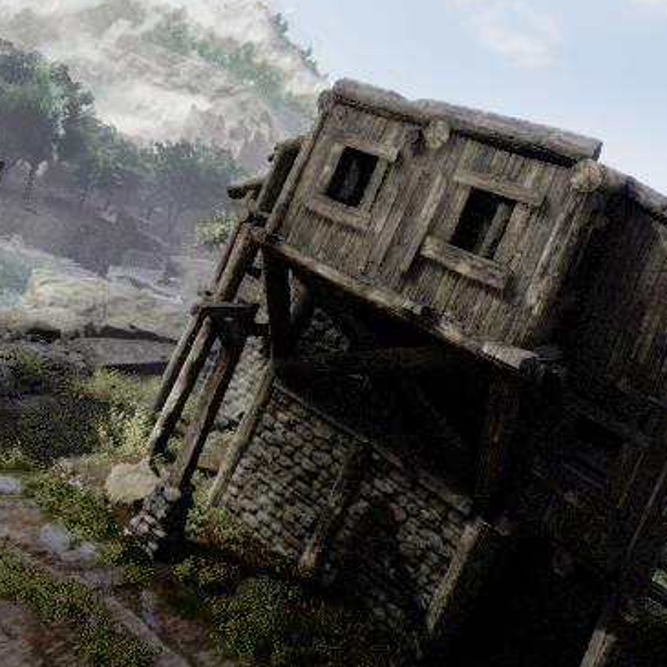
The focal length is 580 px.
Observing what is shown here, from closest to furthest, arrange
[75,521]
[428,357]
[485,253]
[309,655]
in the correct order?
1. [428,357]
2. [309,655]
3. [75,521]
4. [485,253]

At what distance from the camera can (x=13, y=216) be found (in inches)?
1855

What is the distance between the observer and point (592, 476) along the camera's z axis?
14.4 metres

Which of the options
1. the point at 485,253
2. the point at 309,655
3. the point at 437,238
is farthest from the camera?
the point at 485,253

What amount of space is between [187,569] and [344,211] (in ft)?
21.5

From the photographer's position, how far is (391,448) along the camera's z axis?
11.2 metres

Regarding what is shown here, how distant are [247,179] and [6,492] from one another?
382 inches

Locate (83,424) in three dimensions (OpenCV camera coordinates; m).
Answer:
(-6.19, 2.15, 14.77)

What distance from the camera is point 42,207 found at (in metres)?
53.6

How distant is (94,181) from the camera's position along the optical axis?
58556mm

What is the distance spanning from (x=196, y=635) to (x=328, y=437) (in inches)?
158

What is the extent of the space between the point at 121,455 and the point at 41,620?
5502 millimetres

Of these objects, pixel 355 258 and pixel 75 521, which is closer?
pixel 355 258

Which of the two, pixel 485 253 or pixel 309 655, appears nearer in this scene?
pixel 309 655

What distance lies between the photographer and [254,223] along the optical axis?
13.1 metres

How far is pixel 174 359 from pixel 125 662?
33.1ft

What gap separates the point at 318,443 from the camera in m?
12.0

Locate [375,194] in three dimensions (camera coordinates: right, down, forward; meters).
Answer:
(0.68, -2.27, 9.20)

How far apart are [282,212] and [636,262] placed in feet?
19.3

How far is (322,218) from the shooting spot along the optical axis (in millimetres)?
9691

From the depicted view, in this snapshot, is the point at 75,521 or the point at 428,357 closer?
the point at 428,357

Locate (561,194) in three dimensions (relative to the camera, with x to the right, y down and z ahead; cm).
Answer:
(311, -193, 786)

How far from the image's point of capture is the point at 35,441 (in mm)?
13583
